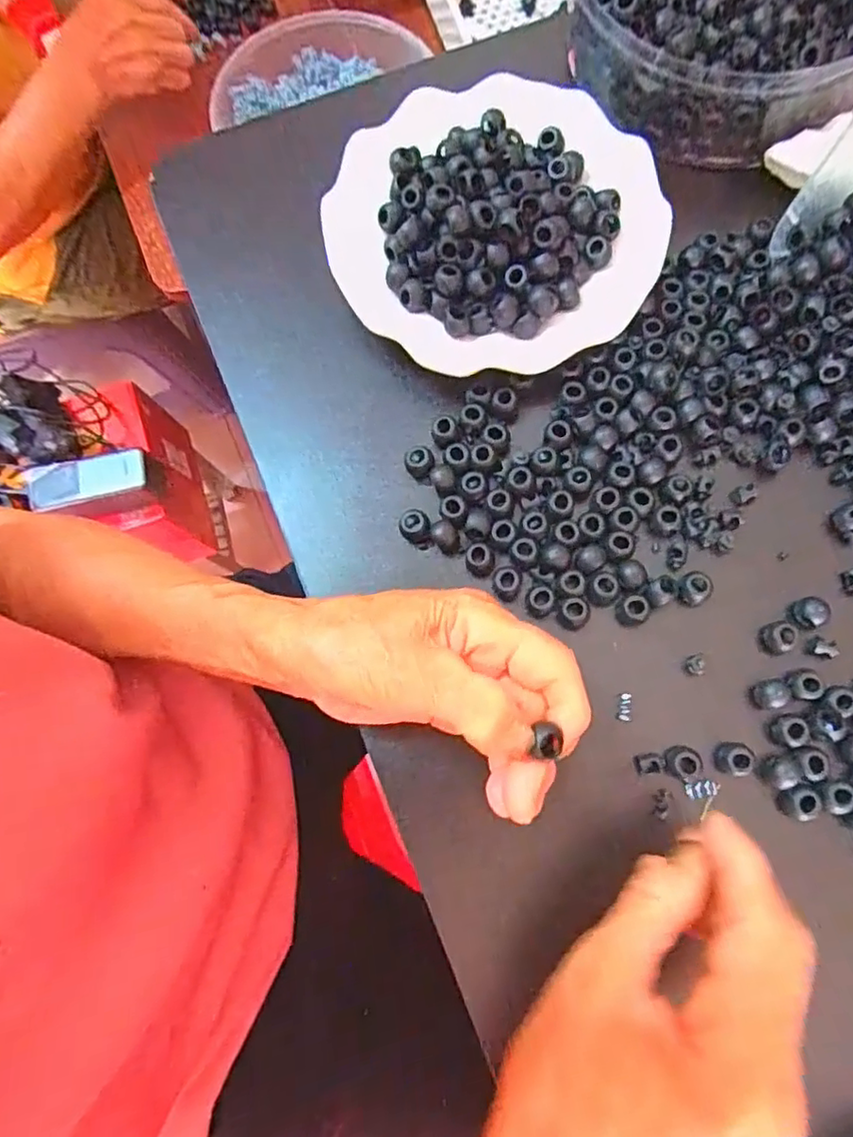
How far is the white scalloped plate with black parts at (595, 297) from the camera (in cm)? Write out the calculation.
Edge pixels: (320, 225), (671, 225)
Physical span ~ 19.5 cm
Apparent span = 671 - 320 = 351 px
Focal length ~ 610 px
Distance = focal length * physical span / apparent span = 610 * 19.5 / 351 = 33.9 cm
